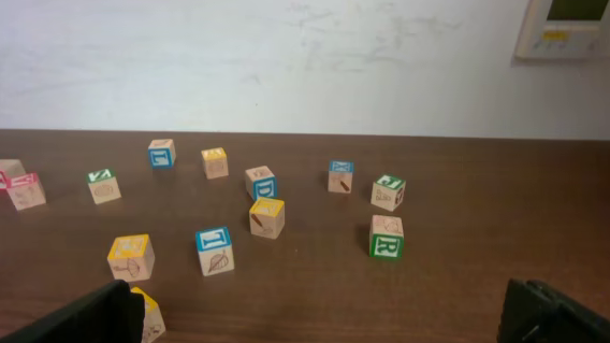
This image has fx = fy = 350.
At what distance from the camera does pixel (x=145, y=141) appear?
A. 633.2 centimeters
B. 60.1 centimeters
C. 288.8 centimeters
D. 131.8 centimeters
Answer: B. 60.1 centimeters
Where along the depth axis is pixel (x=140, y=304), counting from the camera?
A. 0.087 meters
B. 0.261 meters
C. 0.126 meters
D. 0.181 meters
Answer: A. 0.087 meters
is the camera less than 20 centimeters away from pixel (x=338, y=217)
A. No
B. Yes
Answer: A. No
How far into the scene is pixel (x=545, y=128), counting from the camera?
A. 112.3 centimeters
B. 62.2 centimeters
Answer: B. 62.2 centimeters
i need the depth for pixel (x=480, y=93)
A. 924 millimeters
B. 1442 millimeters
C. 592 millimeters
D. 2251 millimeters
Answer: C. 592 millimeters
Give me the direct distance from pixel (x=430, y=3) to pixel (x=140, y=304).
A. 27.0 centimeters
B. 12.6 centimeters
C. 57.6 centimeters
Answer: C. 57.6 centimeters
